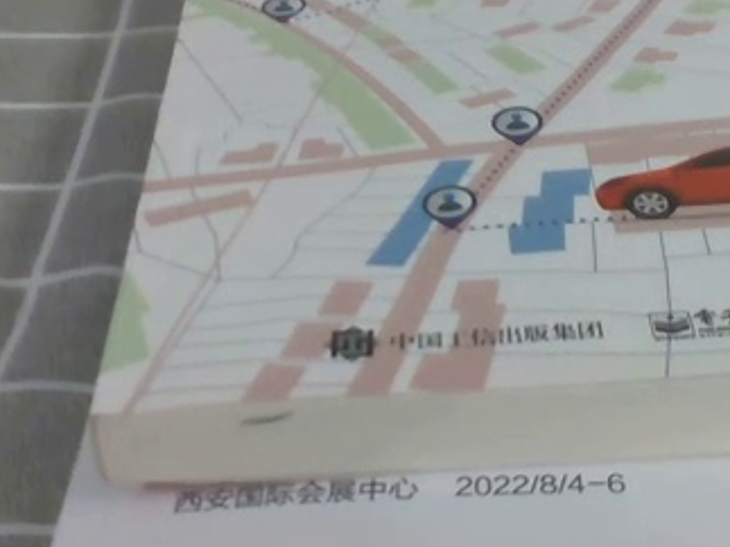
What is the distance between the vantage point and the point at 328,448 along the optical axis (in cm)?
23.1

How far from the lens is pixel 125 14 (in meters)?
0.444

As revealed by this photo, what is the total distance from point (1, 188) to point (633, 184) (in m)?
0.186

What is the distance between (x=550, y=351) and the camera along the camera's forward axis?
0.230 meters

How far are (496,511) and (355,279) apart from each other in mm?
51

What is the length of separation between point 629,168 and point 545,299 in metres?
0.042

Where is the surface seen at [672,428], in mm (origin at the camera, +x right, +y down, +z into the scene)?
(52, 26, 228)

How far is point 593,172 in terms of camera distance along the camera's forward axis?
26.7 cm

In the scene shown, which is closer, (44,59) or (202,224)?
(202,224)

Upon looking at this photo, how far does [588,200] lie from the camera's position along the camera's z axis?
0.260 m

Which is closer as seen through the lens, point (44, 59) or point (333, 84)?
point (333, 84)

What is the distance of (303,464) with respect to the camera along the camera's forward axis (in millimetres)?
233

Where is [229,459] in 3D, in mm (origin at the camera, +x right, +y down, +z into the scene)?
(-23, 32, 233)

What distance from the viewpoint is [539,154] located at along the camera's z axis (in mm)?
273

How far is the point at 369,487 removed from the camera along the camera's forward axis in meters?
0.232

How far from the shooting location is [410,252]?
254 mm

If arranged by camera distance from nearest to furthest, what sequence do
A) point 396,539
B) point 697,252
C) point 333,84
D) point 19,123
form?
1. point 396,539
2. point 697,252
3. point 333,84
4. point 19,123

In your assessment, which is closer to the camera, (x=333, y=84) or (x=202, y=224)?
(x=202, y=224)

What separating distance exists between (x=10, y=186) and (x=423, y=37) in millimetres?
128

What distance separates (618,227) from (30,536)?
13.3cm

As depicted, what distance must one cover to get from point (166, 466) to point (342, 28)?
5.00 inches

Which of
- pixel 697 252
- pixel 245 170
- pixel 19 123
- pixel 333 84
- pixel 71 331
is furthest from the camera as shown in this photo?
pixel 19 123

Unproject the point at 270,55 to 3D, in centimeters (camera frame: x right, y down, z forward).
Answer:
(-2.1, -5.0, 31.3)
